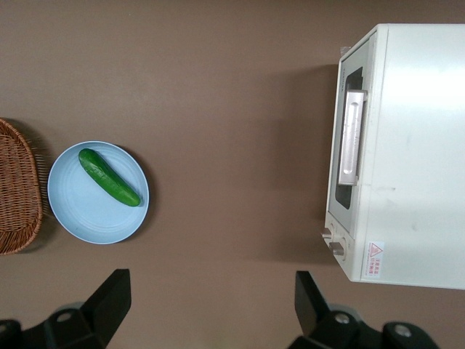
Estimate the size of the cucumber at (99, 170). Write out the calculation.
Physical size ≈ 16.0 cm
Opposite edges: (80, 151), (135, 206)
Apparent size = √((135 - 80)² + (206 - 151)²) = 78 px
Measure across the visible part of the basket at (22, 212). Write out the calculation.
Physical size ≈ 25.1 cm
Opposite edges: (21, 134), (21, 249)
Apparent size = 249 - 134 = 115 px
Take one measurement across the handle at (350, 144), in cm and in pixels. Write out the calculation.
Physical size ≈ 13.3 cm
Opposite edges: (346, 185), (356, 90)
Apparent size = √((356 - 346)² + (185 - 90)²) = 96 px
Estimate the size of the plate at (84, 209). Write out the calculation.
Physical size ≈ 22.6 cm
Opposite edges: (98, 141), (98, 243)
Apparent size = 243 - 141 = 102 px
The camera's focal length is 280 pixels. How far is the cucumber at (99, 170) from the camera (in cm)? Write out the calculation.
Distance from the camera = focal length · physical size / apparent size = 280 · 16.0 / 78 = 57.4 cm
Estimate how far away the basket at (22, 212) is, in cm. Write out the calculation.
Distance from the camera = focal length · physical size / apparent size = 280 · 25.1 / 115 = 61.1 cm
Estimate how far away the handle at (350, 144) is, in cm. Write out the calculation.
Distance from the camera = focal length · physical size / apparent size = 280 · 13.3 / 96 = 38.8 cm
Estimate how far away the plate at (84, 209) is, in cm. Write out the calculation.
Distance from the camera = focal length · physical size / apparent size = 280 · 22.6 / 102 = 62.0 cm
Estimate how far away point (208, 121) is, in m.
0.59
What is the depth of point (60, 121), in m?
0.61
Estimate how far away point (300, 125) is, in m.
0.58
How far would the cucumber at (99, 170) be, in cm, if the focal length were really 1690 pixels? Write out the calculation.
Distance from the camera = focal length · physical size / apparent size = 1690 · 16.0 / 78 = 346.7 cm
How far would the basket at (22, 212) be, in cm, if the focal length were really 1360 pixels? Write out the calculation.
Distance from the camera = focal length · physical size / apparent size = 1360 · 25.1 / 115 = 296.8 cm
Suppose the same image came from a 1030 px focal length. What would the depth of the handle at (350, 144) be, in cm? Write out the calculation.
Distance from the camera = focal length · physical size / apparent size = 1030 · 13.3 / 96 = 142.7 cm
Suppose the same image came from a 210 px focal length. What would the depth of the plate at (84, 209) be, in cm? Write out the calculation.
Distance from the camera = focal length · physical size / apparent size = 210 · 22.6 / 102 = 46.5 cm
